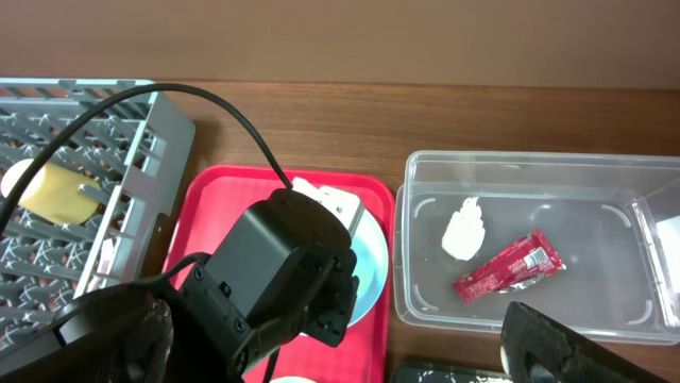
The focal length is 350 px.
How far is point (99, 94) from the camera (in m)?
0.53
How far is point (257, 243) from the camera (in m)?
0.17
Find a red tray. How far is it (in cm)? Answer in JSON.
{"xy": [351, 363], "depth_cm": 40.5}
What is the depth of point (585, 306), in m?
0.40
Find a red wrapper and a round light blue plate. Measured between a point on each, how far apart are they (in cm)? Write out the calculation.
Red wrapper: at (527, 260), depth ~ 41.6 cm
Round light blue plate: at (369, 244), depth ~ 45.1 cm
Difference across the image ~ 19.0 cm
Depth difference = 45.1 - 41.6 = 3.5 cm
Total distance = sqrt(difference across the image**2 + depth difference**2) = sqrt(19.0**2 + 3.5**2) = 19.3 cm
